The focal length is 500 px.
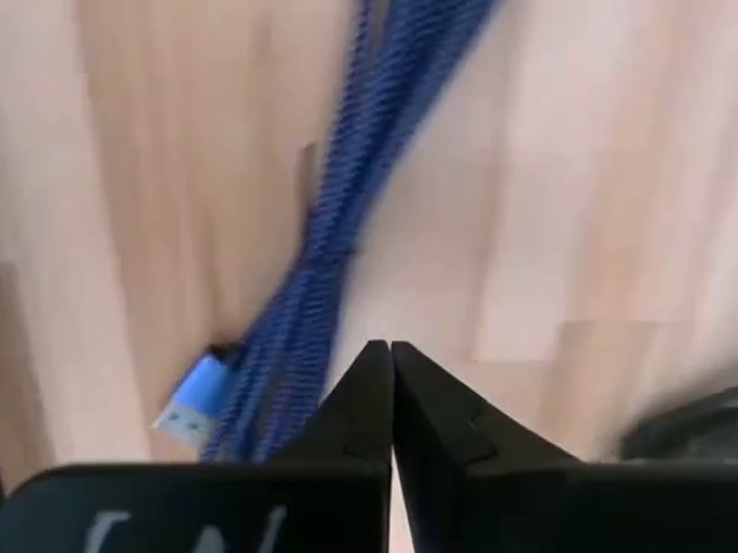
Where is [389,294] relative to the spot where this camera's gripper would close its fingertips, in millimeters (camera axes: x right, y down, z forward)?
(0, -16, 11)

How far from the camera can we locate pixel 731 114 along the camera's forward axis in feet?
0.375

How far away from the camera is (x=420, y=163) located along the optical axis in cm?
11.0

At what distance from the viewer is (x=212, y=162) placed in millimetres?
105

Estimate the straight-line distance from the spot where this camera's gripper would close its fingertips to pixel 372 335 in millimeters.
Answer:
16

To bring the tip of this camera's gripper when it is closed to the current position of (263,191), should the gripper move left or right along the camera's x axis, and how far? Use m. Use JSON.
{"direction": "left", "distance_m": 0.028}

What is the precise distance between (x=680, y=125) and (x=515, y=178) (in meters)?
0.038

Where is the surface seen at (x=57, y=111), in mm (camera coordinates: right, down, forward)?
(-63, -33, 97)

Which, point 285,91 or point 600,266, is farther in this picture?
point 600,266

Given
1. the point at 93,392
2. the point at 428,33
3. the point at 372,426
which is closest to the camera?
the point at 372,426

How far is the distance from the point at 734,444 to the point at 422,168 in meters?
0.118

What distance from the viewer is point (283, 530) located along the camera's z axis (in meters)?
0.036

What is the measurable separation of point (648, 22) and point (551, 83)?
0.022 meters

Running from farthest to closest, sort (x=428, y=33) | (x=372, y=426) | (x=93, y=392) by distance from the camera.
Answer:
(x=93, y=392)
(x=428, y=33)
(x=372, y=426)

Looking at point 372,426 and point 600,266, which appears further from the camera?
point 600,266

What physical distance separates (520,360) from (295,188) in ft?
0.240

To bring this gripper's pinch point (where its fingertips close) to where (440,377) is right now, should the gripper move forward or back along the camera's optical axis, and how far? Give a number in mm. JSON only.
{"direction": "back", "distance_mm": 23}

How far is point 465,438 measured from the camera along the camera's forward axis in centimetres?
6.5

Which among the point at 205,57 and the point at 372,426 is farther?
the point at 205,57

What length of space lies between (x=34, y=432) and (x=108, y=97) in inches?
3.38

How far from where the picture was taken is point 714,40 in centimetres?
10.8

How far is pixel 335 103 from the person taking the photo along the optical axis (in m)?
0.103

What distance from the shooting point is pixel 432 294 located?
0.400 feet

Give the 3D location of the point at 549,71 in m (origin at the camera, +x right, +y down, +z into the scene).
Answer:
(0.038, -0.043, 0.106)

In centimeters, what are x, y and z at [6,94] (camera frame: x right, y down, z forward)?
(-7.2, -3.6, 9.5)

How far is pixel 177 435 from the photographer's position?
124 mm
